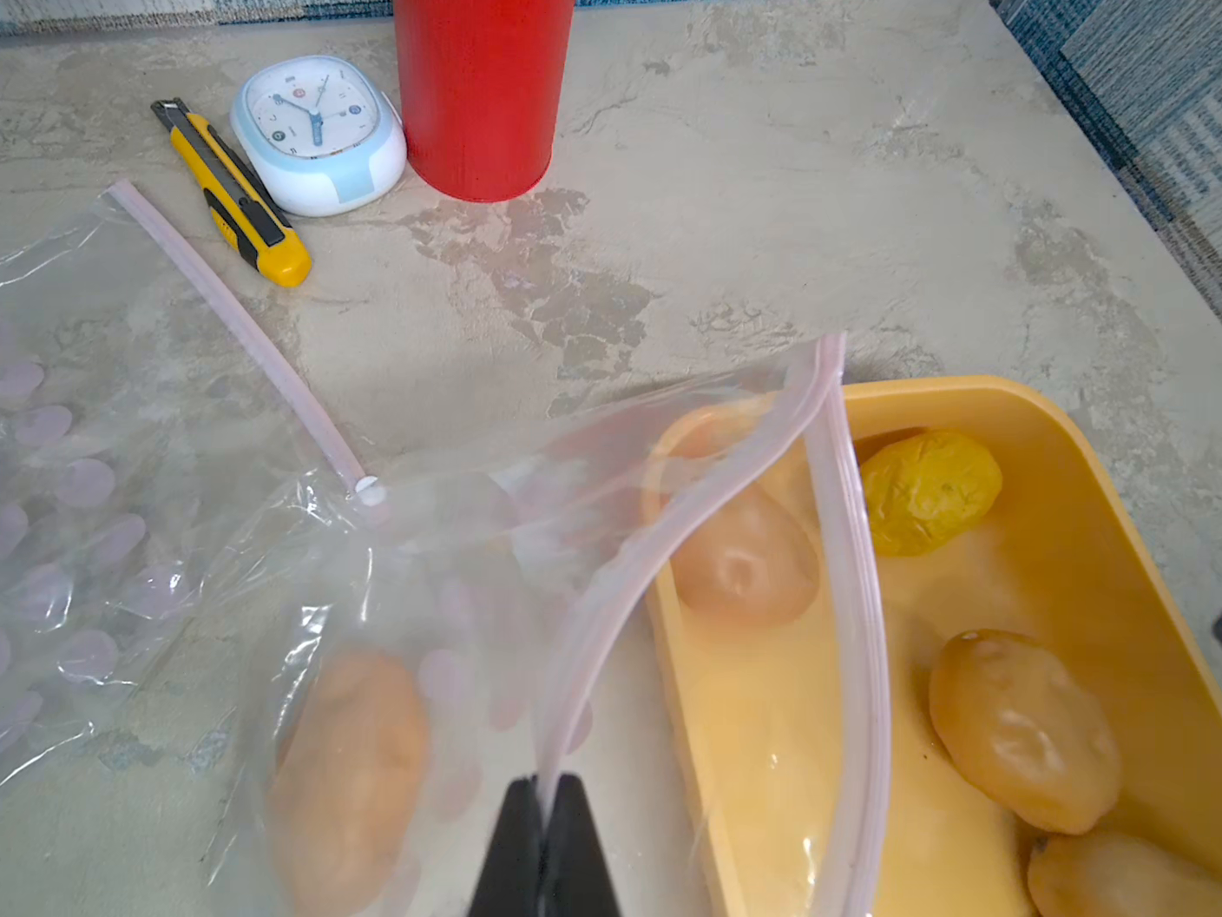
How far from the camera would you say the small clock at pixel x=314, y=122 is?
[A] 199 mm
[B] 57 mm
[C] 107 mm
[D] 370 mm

[D]

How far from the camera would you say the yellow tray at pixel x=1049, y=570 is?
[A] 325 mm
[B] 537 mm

[A]

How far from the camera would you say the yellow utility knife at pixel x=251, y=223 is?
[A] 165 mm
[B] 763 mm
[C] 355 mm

[C]

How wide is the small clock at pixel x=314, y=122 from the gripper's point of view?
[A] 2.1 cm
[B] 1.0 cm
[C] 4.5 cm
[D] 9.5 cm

[D]

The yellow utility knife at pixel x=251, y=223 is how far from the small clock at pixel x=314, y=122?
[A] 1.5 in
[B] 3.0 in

[B]

